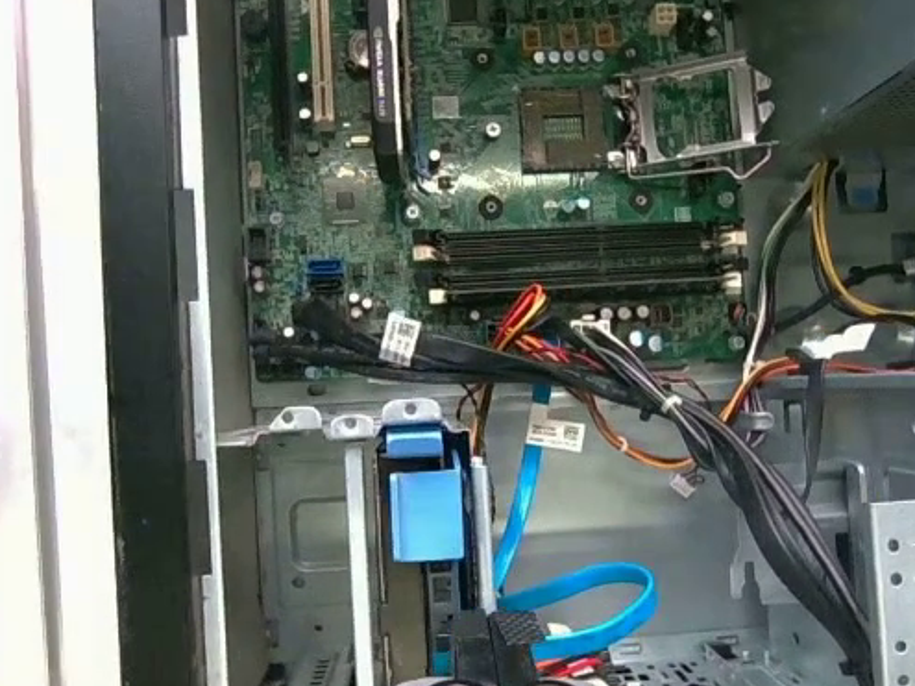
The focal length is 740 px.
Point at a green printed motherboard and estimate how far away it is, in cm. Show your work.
Position in the image: (440, 60)
Edges: (244, 136), (731, 136)
Apparent size = 731 - 244 = 487 px
True size ~ 24.0 cm
Distance from the camera = focal length * true size / apparent size = 740 * 24.0 / 487 = 36.5 cm
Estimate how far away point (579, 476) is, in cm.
37.5
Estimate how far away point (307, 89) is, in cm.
35.1
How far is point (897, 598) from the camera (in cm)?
21.6
